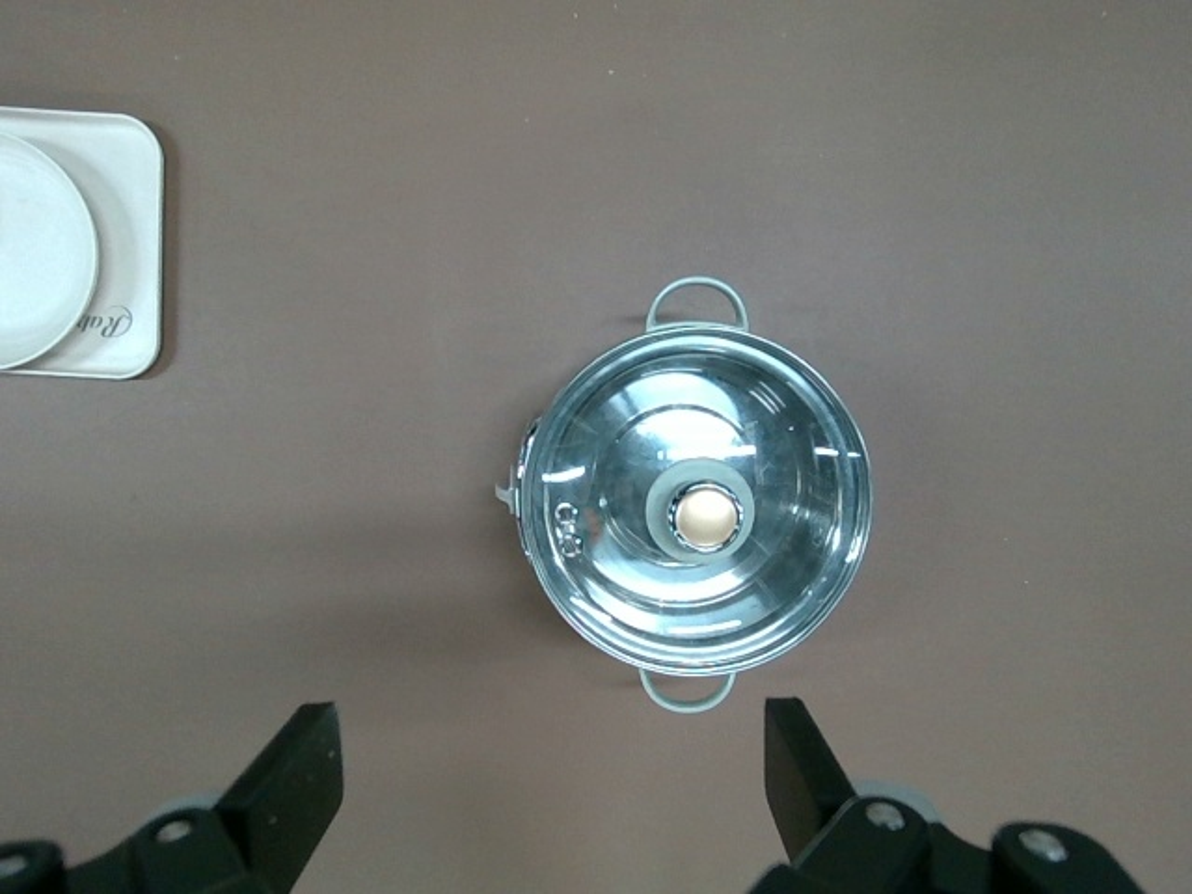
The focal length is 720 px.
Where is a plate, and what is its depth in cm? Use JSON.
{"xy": [47, 228], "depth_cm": 60.6}
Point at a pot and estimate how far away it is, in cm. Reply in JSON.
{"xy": [690, 498], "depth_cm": 44.9}
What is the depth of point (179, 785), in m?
0.64
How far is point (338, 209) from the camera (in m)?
0.61
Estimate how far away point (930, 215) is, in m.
0.61
